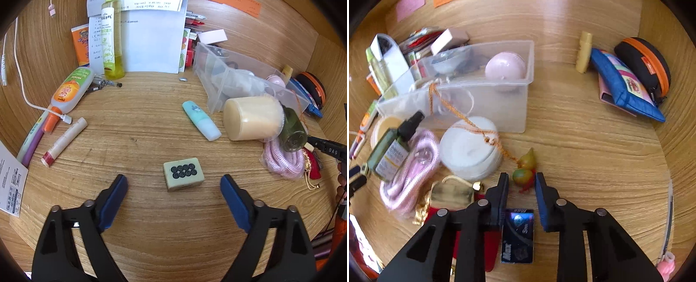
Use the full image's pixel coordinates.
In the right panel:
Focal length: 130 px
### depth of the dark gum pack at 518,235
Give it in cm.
9.2 cm

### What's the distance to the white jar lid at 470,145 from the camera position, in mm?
119 mm

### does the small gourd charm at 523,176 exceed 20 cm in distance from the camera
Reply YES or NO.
NO

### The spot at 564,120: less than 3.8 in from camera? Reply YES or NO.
NO

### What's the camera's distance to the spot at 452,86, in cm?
10.3 cm

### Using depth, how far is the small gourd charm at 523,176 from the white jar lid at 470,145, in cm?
5.6 cm

